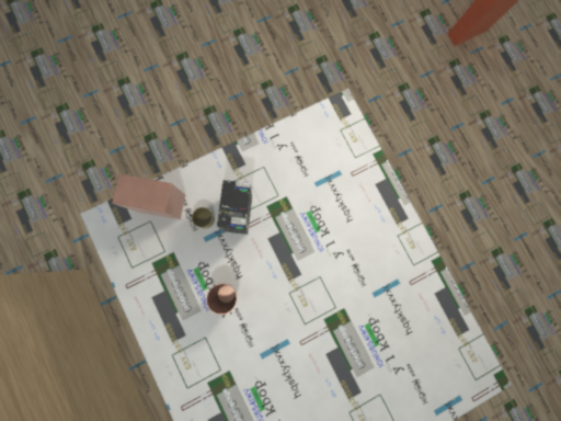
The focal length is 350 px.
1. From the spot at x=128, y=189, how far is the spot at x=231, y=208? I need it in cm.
18 centimeters
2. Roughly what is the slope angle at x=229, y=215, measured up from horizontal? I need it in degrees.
0 deg
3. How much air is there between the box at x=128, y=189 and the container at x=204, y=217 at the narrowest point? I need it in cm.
3 centimeters
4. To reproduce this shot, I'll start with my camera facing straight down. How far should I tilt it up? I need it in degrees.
8 deg
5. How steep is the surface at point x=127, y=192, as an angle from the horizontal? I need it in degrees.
0 deg
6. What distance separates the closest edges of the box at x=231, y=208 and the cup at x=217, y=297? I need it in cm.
10 centimeters
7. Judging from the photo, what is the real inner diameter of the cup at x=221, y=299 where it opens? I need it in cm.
5 centimeters
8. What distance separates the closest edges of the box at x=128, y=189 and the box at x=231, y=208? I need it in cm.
9 centimeters
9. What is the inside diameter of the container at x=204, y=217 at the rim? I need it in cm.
4 centimeters
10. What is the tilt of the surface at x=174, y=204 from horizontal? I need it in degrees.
90 deg
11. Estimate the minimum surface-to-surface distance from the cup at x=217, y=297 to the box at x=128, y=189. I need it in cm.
15 centimeters
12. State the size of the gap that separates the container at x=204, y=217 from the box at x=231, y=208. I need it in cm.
2 centimeters
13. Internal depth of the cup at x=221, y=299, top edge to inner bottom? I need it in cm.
8 centimeters
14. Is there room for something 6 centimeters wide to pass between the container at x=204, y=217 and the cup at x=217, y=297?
yep
